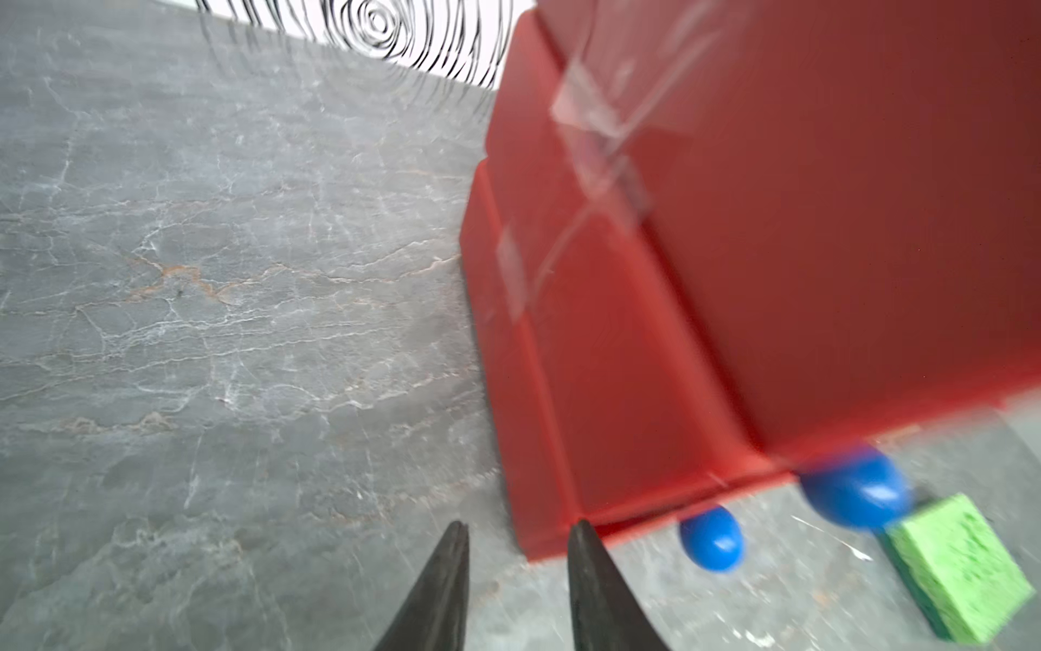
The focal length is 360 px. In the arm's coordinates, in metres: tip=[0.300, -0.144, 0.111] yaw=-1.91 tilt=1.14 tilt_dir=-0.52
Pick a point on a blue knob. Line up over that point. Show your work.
Blue knob: pixel (710, 534)
Going straight down, the gripper lands at: (436, 571)
Offset right in the image ≈ 0.124 m
Offset up in the image ≈ 0.014 m
Image right, in the arm's axes = (cos(yaw), sin(yaw)) = (cos(-1.91), sin(-1.91)) = (-0.333, -0.943)
Image up, in the arm's axes = (-sin(yaw), cos(yaw)) = (0.943, -0.333)
Move = offset right · image right + offset up · image up = 0.124 · (-0.333, -0.943) + 0.014 · (0.943, -0.333) = (-0.028, -0.122) m
Goal = tip + move = (0.300, -0.144) + (-0.028, -0.122) = (0.272, -0.266) m
Distance to move = √((-0.028)² + (-0.122)²) = 0.125 m
Lined up to begin with (within 0.02 m)? 0.125 ≥ 0.02, so no
